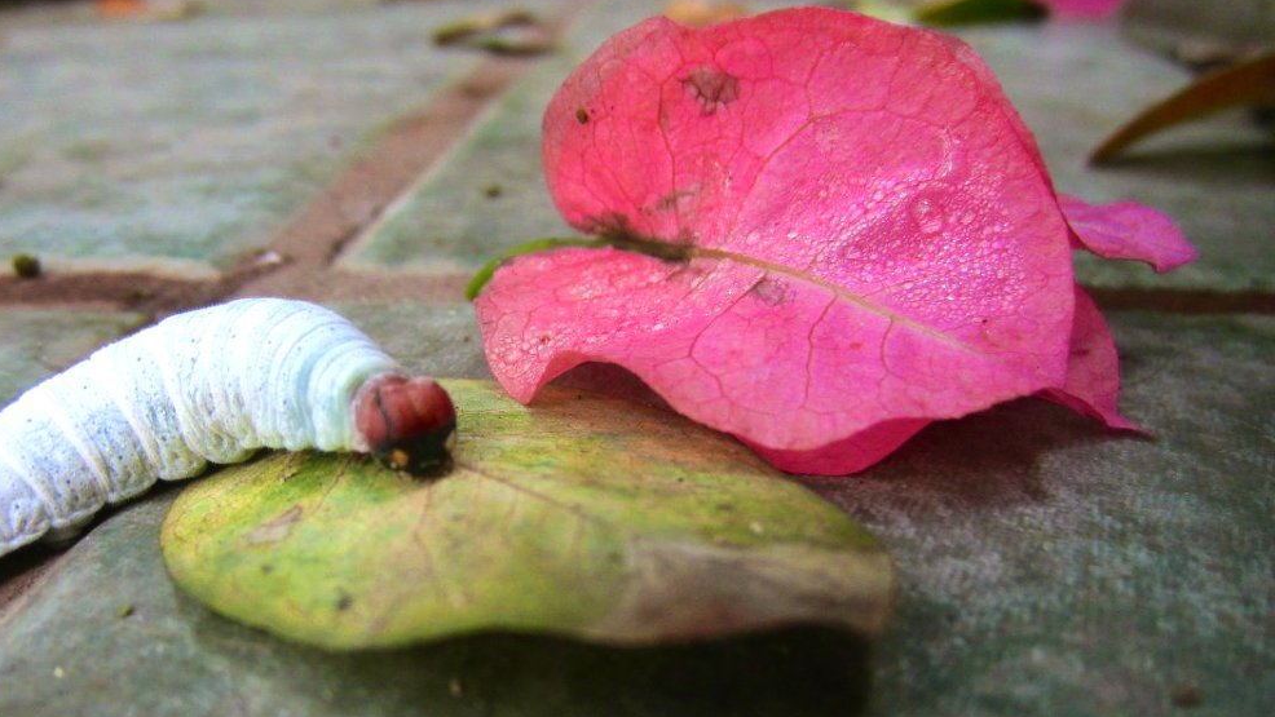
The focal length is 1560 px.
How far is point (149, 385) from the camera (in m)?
0.097
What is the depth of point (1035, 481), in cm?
9.2
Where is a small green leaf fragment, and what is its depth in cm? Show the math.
Pixel: (528, 536)
Opposite edges: (160, 536), (874, 543)
Apparent size = sqrt((874 - 160)^2 + (543 - 536)^2) = 714 px
Real size ≈ 3.6 cm
Distance from the camera = focal length * real size / apparent size = 1560 * 3.6 / 714 = 7.9 cm
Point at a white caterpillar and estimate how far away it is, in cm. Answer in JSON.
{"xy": [153, 434], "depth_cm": 9.5}
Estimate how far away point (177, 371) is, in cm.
9.7
